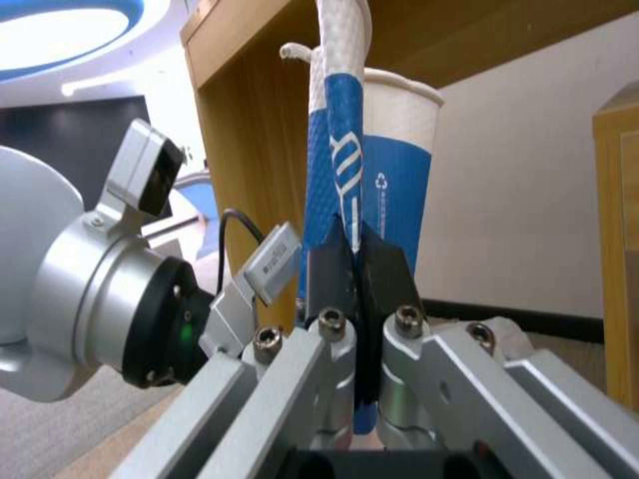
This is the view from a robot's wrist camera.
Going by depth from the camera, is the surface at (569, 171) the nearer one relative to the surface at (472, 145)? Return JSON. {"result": true}
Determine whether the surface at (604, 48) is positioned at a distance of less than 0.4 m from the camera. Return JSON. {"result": false}
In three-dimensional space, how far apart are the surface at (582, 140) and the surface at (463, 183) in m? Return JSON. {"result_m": 0.266}
